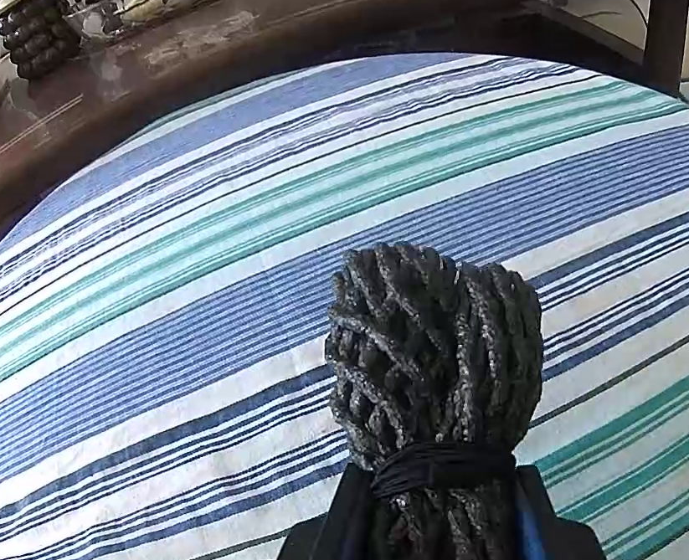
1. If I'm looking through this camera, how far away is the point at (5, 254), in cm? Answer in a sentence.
From the lens, the point at (5, 254) is about 33.8 cm away.
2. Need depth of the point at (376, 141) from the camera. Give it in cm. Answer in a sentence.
Relative to the camera, the point at (376, 141) sits at a depth of 30.4 cm.
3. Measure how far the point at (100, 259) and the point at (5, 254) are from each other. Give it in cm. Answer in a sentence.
A straight line from the point at (100, 259) to the point at (5, 254) would be 12.5 cm long.
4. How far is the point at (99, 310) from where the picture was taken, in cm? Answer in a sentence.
The point at (99, 310) sits 26.2 cm from the camera.
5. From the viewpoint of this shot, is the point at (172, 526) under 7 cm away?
No.
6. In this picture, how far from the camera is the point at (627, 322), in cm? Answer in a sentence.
From the viewpoint of this photo, the point at (627, 322) is 18.4 cm away.
